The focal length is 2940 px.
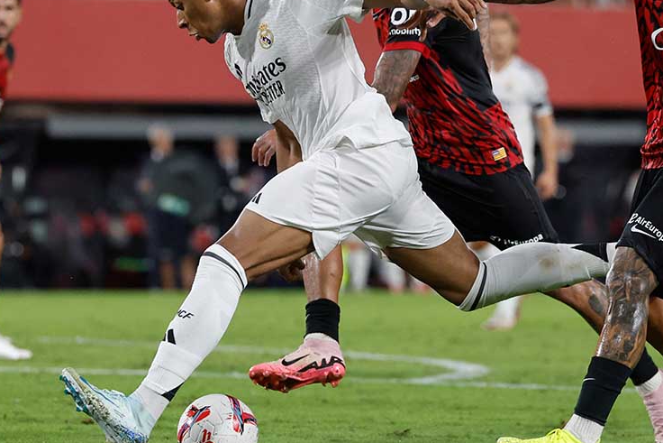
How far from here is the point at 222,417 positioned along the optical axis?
1133 cm

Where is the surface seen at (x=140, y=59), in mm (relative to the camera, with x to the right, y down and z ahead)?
(-2622, -2219, 40448)

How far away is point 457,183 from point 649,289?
2830 mm

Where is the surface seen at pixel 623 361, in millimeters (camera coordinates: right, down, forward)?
(1095, 523, 11003)

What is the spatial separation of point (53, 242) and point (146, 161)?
69.1 inches

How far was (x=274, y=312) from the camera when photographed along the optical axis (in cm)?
3092

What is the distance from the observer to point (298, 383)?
1150 cm

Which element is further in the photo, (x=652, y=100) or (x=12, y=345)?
(x=12, y=345)

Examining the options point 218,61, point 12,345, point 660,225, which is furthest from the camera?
point 218,61

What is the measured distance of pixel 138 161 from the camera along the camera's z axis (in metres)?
44.6

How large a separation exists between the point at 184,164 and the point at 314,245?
30.2 metres

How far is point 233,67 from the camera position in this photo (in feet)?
40.0

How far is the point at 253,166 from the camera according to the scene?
4404cm

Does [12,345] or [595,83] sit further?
[595,83]

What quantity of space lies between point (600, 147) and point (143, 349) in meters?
25.4

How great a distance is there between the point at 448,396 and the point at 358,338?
7.79 metres

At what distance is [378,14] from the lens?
13845 mm

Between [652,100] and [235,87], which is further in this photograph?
[235,87]

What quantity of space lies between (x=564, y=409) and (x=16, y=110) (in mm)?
26736

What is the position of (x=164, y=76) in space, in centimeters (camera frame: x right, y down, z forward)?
(-231, -201, 4070)

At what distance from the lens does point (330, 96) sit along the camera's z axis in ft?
38.4

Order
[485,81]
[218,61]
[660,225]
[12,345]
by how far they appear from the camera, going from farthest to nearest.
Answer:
[218,61] → [12,345] → [485,81] → [660,225]

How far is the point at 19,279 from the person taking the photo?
134 ft
